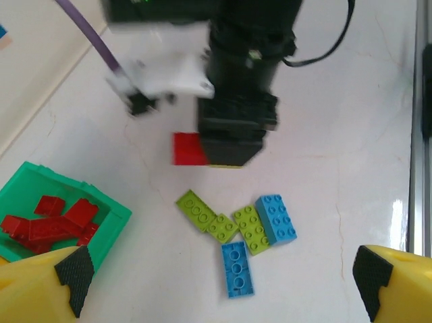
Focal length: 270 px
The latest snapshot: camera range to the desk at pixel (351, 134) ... 41 cm
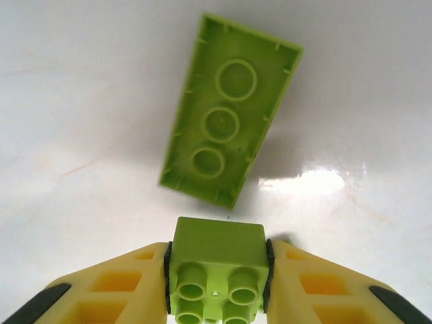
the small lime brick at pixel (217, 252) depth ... 9 cm
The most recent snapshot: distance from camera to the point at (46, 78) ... 11 cm
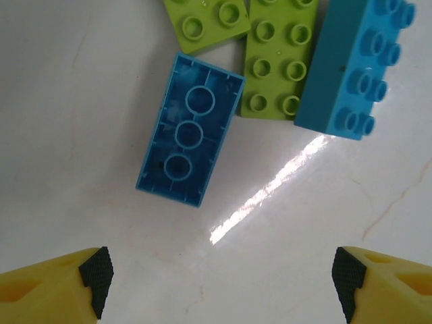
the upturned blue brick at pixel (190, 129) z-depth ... 12 cm
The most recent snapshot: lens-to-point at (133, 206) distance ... 15 cm
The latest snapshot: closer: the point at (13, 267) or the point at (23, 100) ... the point at (23, 100)
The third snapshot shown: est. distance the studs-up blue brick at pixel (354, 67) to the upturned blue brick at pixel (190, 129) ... 8 cm
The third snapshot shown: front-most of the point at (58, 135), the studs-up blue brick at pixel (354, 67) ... the studs-up blue brick at pixel (354, 67)
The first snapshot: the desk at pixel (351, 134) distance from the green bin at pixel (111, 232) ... 38 cm
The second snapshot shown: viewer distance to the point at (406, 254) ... 12 cm
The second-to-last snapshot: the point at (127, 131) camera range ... 11 cm
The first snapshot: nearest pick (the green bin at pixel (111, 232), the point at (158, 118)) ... the green bin at pixel (111, 232)
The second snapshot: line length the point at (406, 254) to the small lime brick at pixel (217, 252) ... 10 cm
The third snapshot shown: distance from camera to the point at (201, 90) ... 12 cm
